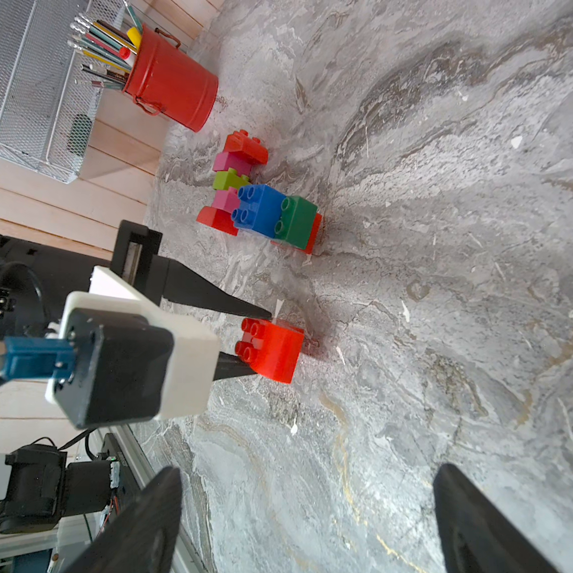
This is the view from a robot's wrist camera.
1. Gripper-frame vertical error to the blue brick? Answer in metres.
0.028 up
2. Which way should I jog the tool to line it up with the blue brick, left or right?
left
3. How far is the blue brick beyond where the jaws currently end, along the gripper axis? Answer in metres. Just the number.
0.177
